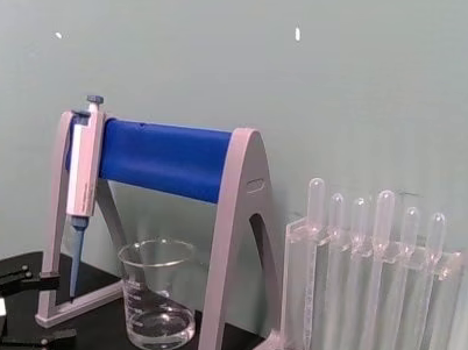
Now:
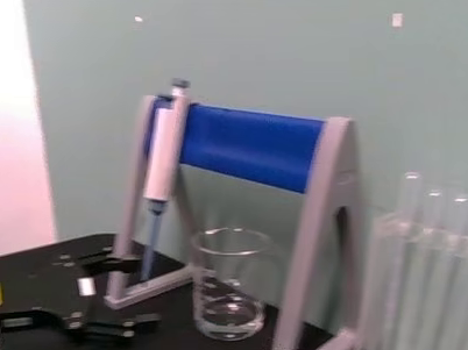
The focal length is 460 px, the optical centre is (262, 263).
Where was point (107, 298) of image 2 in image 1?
[38, 317]
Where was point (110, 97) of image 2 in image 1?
[34, 113]
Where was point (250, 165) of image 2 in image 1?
[167, 178]
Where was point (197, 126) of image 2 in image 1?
[114, 140]
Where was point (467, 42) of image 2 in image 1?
[360, 56]
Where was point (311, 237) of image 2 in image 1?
[225, 245]
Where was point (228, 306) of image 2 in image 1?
[162, 317]
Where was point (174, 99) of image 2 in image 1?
[89, 115]
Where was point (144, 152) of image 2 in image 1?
[65, 169]
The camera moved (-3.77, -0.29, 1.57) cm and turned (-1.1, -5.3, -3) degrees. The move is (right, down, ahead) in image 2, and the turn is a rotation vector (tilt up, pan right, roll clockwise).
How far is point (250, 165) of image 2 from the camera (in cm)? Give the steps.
Same point in image 1: (167, 178)
Lens distortion: small
Without the rotation = (167, 178) rotated by (1.1, 5.3, 3) degrees = (215, 166)
Shift in x = 215 - 250 = -35 px
Pixels from centre = 215 - 262 = -47 px
Depth = (focal length * move right - pixels from centre * move ahead) / shift = (460 * (-3.77) - (-47) * 1.57) / (-35) = (-1734.2 - (-73.79)) / (-35) = -1660.41 / (-35) = 47.4 cm
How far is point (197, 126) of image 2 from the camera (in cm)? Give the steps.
Same point in image 1: (114, 140)
Lens distortion: small
Without the rotation = (114, 140) rotated by (1.1, 5.3, 3) degrees = (166, 127)
Shift in x = 166 - 197 = -31 px
Pixels from centre = 166 - 262 = -96 px
Depth = (focal length * move right - pixels from centre * move ahead) / shift = (460 * (-3.77) - (-96) * 1.57) / (-31) = (-1734.2 - (-150.72)) / (-31) = -1583.48 / (-31) = 51.1 cm
